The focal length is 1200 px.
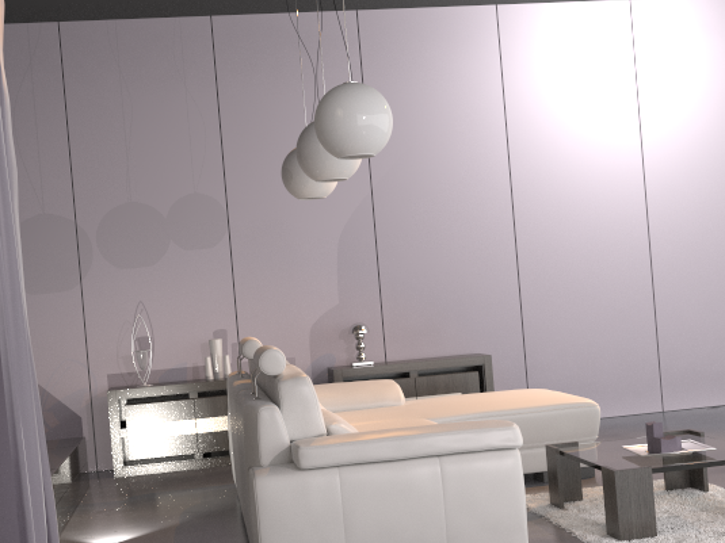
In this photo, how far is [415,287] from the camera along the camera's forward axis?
27.5ft

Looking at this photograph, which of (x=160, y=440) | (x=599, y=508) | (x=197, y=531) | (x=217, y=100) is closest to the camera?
(x=599, y=508)

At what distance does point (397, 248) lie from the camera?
8378 mm

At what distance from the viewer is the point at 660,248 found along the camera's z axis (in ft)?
28.4

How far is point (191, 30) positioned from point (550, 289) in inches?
121

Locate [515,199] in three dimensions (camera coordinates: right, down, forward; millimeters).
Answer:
(1089, -509, 8501)

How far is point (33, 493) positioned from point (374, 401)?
400 cm

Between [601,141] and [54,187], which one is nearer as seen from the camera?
[54,187]

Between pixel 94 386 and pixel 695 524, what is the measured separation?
4.61 meters

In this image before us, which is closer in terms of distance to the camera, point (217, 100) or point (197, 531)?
point (197, 531)

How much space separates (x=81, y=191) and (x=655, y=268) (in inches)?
160

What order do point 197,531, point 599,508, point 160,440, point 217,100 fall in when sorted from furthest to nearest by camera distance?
point 217,100 → point 160,440 → point 197,531 → point 599,508

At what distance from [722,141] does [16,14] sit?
4981 millimetres

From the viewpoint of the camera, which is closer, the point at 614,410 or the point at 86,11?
the point at 86,11

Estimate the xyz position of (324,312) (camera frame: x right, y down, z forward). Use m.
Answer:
(-0.26, 0.28, 8.29)

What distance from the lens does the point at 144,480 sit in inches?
293

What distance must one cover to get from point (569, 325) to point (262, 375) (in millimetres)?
3855

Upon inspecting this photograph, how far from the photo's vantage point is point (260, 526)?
3.99 metres

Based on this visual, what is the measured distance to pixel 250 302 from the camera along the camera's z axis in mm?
8220

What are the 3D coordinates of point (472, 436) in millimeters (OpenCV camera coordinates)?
(378, 568, 4096)

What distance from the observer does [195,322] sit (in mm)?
8166

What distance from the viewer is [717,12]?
8.76 metres

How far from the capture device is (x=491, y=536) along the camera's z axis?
409 cm
